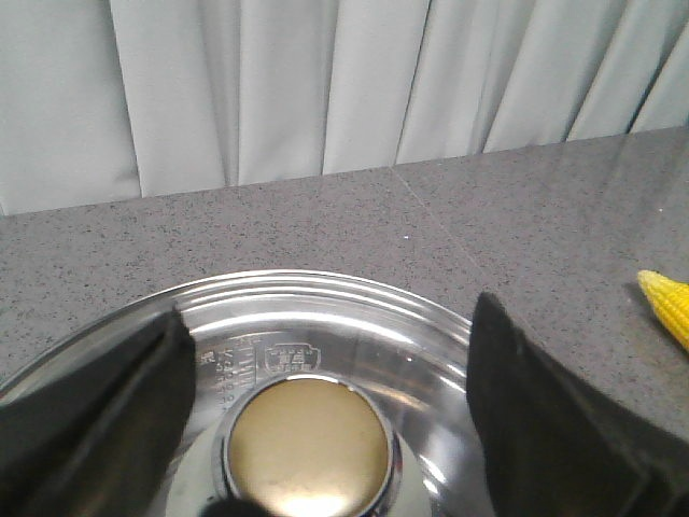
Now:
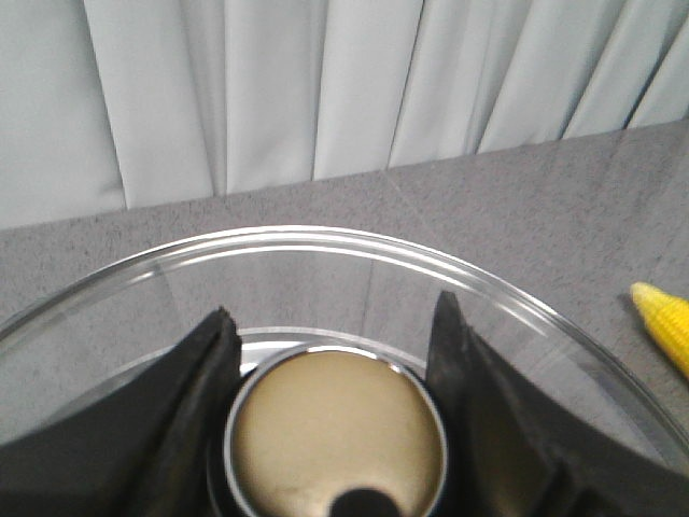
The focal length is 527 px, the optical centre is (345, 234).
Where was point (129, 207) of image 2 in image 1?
[144, 194]
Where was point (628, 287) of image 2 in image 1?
[634, 275]
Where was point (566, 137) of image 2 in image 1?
[570, 138]
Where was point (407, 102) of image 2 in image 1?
[415, 99]
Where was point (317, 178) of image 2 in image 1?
[326, 171]
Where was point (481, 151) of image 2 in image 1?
[487, 150]
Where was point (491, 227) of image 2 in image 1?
[498, 220]
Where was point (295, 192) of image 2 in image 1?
[305, 185]
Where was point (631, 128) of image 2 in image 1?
[634, 132]
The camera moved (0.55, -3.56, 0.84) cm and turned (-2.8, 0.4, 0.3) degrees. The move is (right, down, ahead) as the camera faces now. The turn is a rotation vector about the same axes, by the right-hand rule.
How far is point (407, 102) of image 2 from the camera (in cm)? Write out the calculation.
Same point in image 1: (415, 99)
Lens distortion: small
Without the rotation = (415, 99) rotated by (2.8, -0.4, -0.3) degrees = (411, 71)
Disparity in y = 71 − 102 = -31 px
Pixels from centre = 71 − 234 = -163 px
Depth = (focal length × move down − pixels from centre × move ahead) / disparity = (527 × (-3.56) − (-163) × 0.84) / (-31) = (-1876.12 − (-136.92)) / (-31) = -1739.2 / (-31) = 56.1 cm
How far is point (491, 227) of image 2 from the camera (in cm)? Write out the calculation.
Same point in image 1: (498, 220)
Lens distortion: small
Without the rotation = (498, 220) rotated by (2.8, -0.4, -0.3) degrees = (494, 193)
Disparity in y = 193 − 227 = -34 px
Pixels from centre = 193 − 234 = -41 px
Depth = (focal length × move down − pixels from centre × move ahead) / disparity = (527 × (-3.56) − (-41) × 0.84) / (-34) = (-1876.12 − (-34.44)) / (-34) = -1841.68 / (-34) = 54.2 cm
